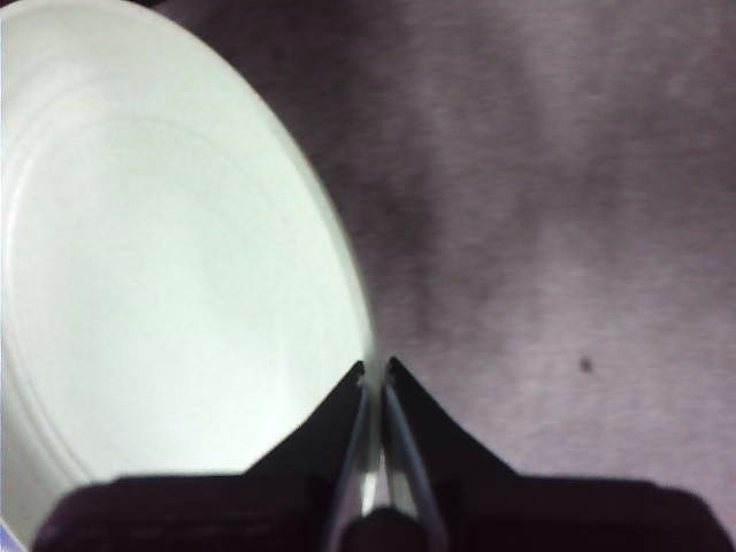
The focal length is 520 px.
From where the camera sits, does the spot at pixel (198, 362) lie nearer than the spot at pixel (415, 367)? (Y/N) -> Y
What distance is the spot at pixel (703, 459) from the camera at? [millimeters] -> 164 mm
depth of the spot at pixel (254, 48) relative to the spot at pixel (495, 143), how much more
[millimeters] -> 47 mm
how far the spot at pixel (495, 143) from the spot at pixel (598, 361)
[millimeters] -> 83 mm
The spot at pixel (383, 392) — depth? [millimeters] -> 112 mm
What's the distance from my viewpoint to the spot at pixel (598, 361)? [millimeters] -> 175 mm
